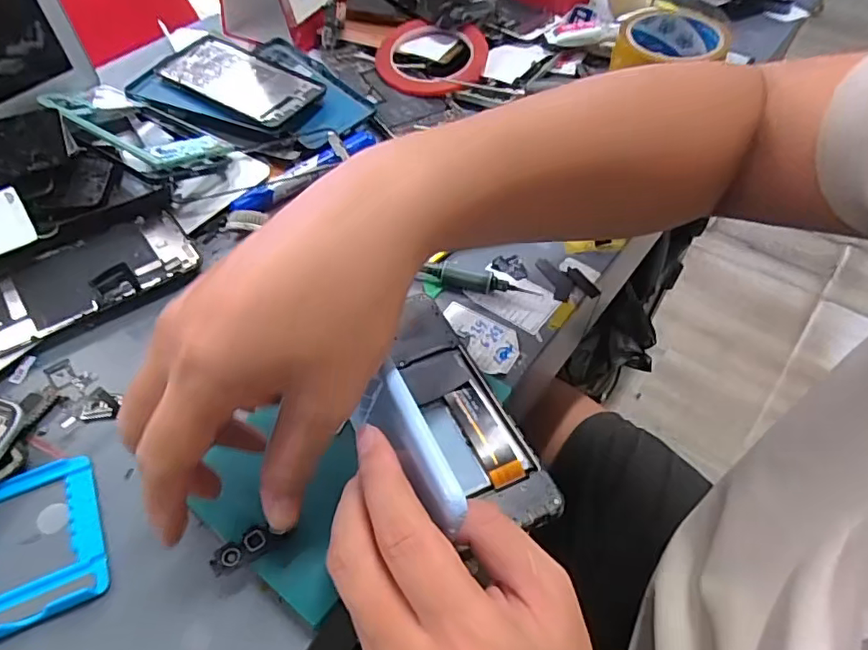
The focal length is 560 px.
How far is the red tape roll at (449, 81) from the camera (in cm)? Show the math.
Endpoints: (374, 59), (487, 59)
Actual size ≈ 11.1 cm
Apparent size = 487 - 374 = 113 px
Distance = focal length · actual size / apparent size = 560 · 11.1 / 113 = 55.0 cm
